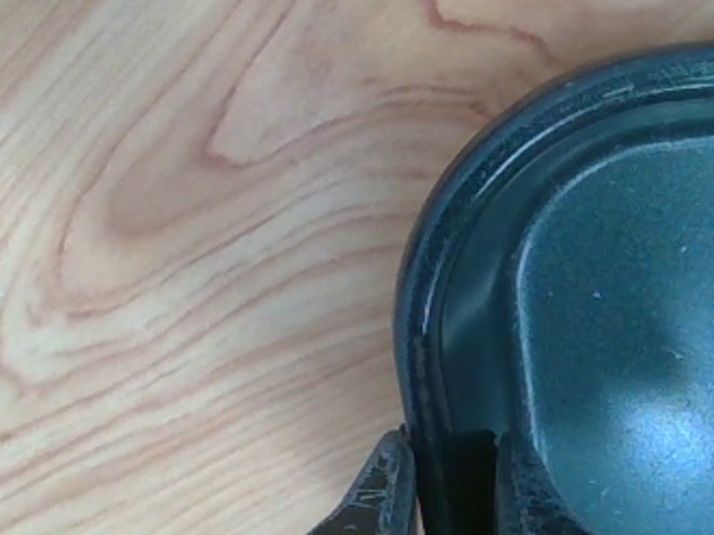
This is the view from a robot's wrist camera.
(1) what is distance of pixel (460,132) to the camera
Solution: 14.0 centimeters
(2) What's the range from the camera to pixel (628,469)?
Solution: 15.3 centimeters
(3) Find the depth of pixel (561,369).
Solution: 14.9 centimeters
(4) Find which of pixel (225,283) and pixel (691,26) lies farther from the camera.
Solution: Pixel (225,283)
